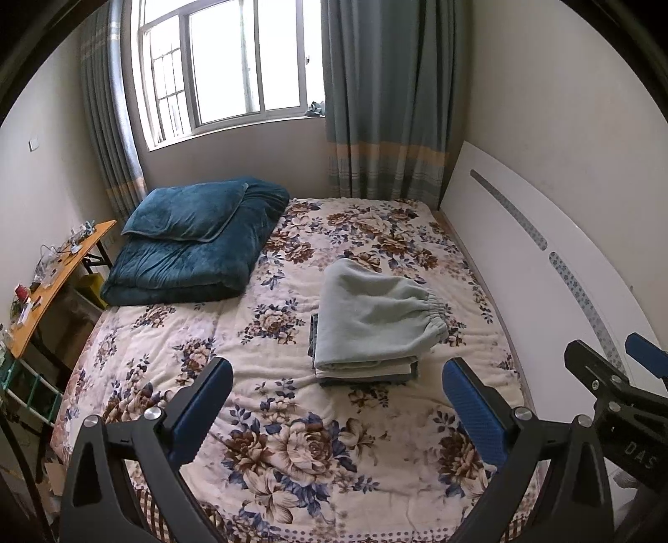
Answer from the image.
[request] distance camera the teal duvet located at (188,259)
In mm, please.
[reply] About 859 millimetres.
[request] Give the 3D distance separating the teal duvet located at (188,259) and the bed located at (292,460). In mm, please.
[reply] Looks like 780 millimetres.
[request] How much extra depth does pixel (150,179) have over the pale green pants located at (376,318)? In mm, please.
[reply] It's 859 millimetres deeper.
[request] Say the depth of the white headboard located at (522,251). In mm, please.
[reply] The white headboard located at (522,251) sits about 753 millimetres away.
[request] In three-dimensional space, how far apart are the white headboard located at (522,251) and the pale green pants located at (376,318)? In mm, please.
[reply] Around 657 millimetres, point to point.
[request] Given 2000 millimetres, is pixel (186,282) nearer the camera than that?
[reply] yep
